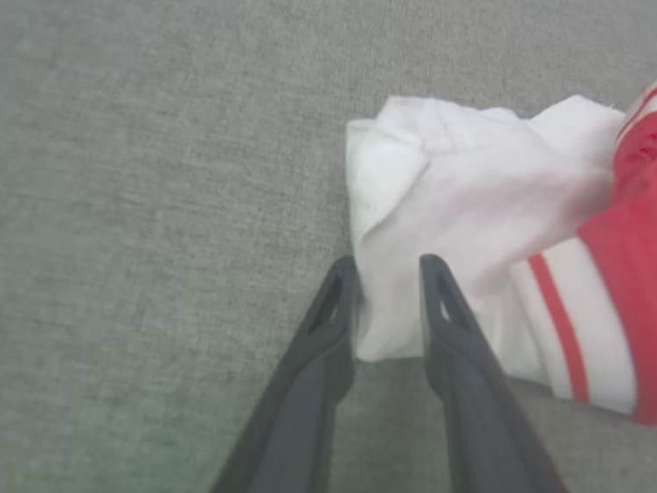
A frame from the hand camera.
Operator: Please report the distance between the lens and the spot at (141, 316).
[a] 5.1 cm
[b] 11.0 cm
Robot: b
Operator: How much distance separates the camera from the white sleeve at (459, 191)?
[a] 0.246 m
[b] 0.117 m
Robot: b
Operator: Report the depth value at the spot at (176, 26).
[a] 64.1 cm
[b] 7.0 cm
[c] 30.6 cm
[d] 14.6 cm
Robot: d
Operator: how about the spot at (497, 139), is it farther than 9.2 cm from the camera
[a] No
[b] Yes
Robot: b
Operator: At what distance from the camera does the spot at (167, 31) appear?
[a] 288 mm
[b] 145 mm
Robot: b
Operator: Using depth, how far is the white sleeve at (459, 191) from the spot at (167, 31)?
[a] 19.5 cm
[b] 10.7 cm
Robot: b
